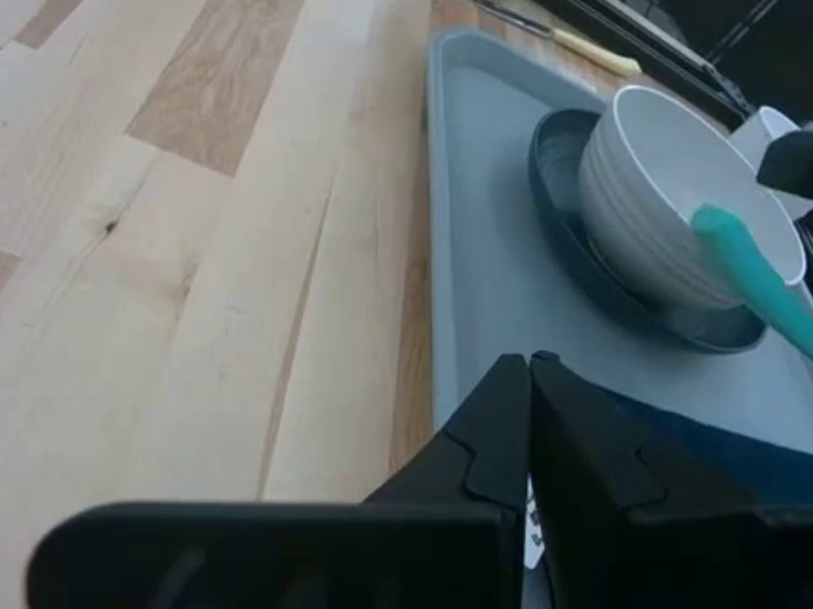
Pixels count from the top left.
Question: Name the horizontal side of the gripper, as seen in the picture, where the white bowl at x=678, y=179 is.
Answer: right

Question: Is the dark round plate at x=724, y=332 past the 200 millimeters mark from the gripper's fingertips when measured in a straight line? True or false?
Answer: true

Question: Does forward motion of 250 millimeters put the gripper's fingertips on the far side of the point level with the white bowl at x=678, y=179? True or false?
Answer: false

Question: Compared to the dark round plate at x=724, y=332, which way vertically is the white bowl at x=678, y=179 in the image, down or up?
Answer: up

